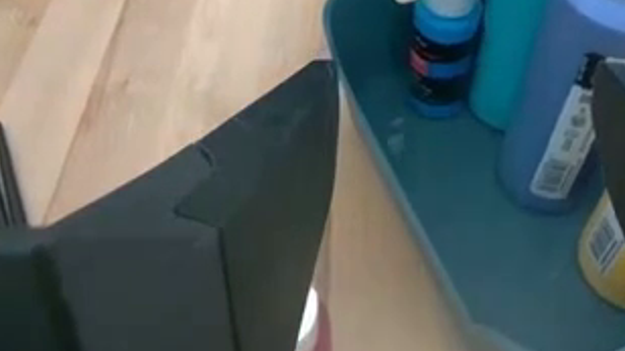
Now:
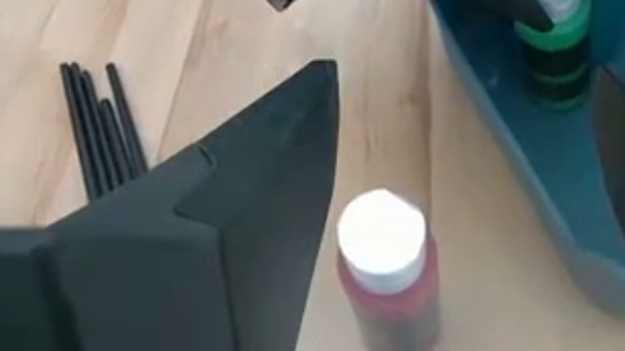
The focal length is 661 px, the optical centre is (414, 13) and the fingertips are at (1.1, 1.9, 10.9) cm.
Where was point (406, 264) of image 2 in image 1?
[304, 336]
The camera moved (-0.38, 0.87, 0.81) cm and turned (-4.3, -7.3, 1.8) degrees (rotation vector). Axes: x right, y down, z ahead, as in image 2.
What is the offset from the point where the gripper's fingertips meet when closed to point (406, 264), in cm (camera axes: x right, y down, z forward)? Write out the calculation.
Same point in image 1: (304, 336)
Lens distortion: small, but there's too little parallax to triangulate reliably
Depth ~ 19.4 cm
Right of the camera = (x - centre x) * depth / focal length = (406 - 414) * 19.4 / 661 = -0.2 cm
Down from the camera = (y - centre y) * depth / focal length = (264 - 13) * 19.4 / 661 = 7.4 cm
Offset = (right, down, depth) - fingertips = (-0.2, 7.4, 19.4) - (1.1, 1.9, 10.9) = (-1.3, 5.5, 8.5) cm
Would the fingertips close on that exact spot? no
